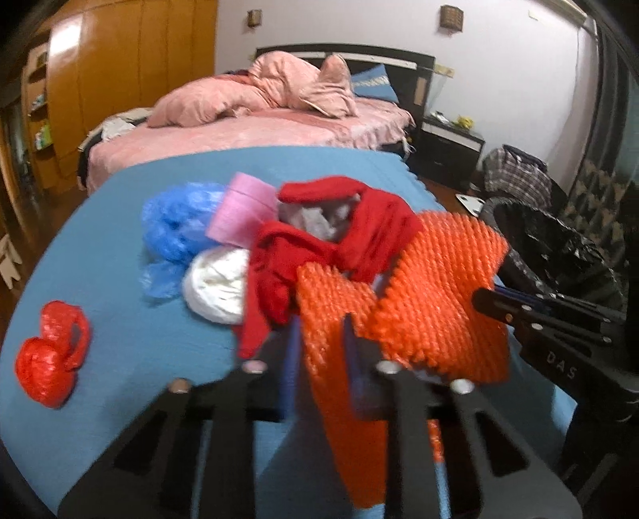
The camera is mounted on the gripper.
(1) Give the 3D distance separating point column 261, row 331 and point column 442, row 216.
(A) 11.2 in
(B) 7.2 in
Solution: (B) 7.2 in
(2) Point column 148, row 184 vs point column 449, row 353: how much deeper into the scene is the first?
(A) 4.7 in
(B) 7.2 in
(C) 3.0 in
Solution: (B) 7.2 in
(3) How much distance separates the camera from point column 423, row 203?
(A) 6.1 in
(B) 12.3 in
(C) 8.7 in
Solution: (B) 12.3 in
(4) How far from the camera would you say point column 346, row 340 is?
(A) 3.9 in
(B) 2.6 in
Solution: (A) 3.9 in
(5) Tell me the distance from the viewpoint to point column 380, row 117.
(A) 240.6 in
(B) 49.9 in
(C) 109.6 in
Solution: (B) 49.9 in
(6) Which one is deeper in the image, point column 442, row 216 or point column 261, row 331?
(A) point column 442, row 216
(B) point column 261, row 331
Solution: (A) point column 442, row 216
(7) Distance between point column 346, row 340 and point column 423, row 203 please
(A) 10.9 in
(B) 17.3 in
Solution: (A) 10.9 in
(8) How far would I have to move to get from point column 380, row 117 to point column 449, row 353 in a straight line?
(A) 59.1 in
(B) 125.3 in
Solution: (A) 59.1 in
